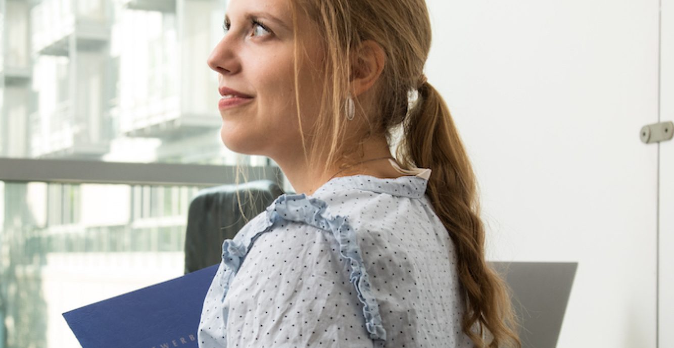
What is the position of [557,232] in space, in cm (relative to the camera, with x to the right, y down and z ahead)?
(51, 14, 223)

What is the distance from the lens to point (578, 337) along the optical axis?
85.4 inches

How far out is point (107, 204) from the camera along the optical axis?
11.2ft

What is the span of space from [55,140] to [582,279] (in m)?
2.06

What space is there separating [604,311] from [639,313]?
12 cm

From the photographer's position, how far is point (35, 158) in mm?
3247

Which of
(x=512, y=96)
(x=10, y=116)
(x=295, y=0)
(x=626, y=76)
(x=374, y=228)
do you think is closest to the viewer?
(x=374, y=228)

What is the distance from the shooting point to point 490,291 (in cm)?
84

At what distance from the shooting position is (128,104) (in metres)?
3.54

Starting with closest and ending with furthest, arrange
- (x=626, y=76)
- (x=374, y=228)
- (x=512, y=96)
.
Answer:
(x=374, y=228) → (x=626, y=76) → (x=512, y=96)

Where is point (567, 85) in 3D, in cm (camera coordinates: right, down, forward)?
(53, -20, 219)

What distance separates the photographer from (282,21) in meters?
0.85

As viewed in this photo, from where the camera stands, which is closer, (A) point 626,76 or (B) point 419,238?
(B) point 419,238

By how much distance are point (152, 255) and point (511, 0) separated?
174 cm

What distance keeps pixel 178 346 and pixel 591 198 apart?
1.34 m

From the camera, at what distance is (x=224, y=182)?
11.5ft

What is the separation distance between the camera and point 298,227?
2.24 ft

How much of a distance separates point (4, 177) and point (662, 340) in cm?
225

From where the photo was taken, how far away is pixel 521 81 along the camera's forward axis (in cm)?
237

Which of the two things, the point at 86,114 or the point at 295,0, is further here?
the point at 86,114

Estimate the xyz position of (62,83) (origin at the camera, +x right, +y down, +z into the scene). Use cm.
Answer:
(-103, -34, 347)

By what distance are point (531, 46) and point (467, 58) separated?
0.32 meters
